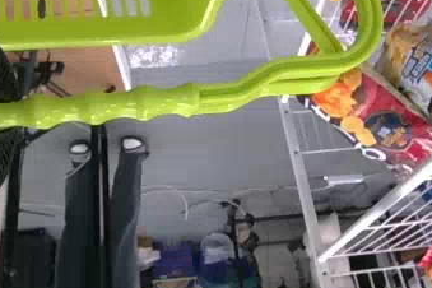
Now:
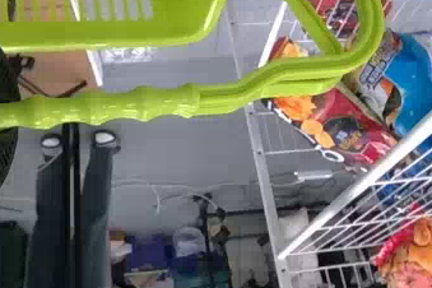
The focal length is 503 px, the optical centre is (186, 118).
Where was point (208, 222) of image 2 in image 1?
[236, 228]
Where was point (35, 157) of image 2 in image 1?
[64, 163]
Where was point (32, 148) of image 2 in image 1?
[60, 154]
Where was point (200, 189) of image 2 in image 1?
[228, 195]
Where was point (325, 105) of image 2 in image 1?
[366, 100]
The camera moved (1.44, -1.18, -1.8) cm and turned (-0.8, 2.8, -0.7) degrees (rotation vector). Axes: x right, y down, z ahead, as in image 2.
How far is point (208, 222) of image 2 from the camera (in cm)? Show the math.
Match in image 1: (236, 228)
Lens distortion: small
With the camera's turn undone = (236, 228) rotated by (0.8, -2.8, 0.7) degrees = (210, 221)
Disparity in x = 210 - 208 = 2 px, too small to triangulate
Estimated depth ≈ 354.6 cm
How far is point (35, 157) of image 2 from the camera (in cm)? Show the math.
Match in image 1: (64, 163)
Lens distortion: small
With the camera's turn undone = (64, 163) rotated by (0.8, -2.8, 0.7) degrees = (37, 155)
Disparity in x = 37 - 35 = 2 px, too small to triangulate
Estimated depth ≈ 262.5 cm
